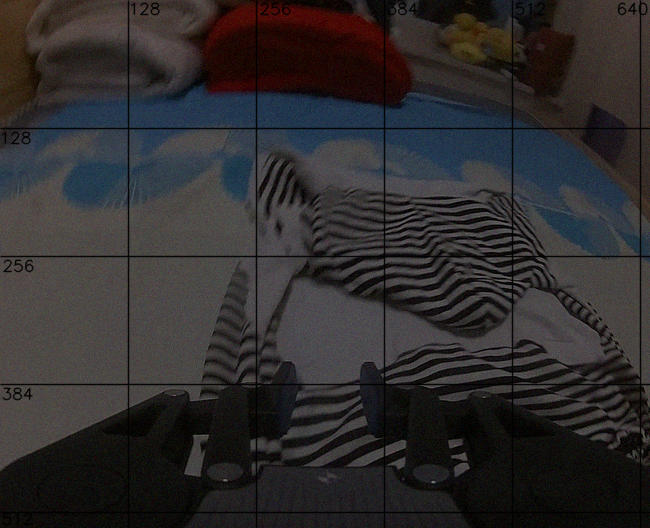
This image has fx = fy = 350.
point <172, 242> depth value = 39.1 cm
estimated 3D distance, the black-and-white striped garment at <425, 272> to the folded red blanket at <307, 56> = 70.3 cm
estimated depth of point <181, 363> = 28.2 cm
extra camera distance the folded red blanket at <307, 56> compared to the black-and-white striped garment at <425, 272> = 42.2 cm
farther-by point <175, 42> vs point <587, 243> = 16.5 cm
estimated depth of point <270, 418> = 9.1 cm
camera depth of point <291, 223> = 41.3 cm
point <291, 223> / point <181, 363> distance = 20.7 cm
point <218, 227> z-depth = 42.2 cm
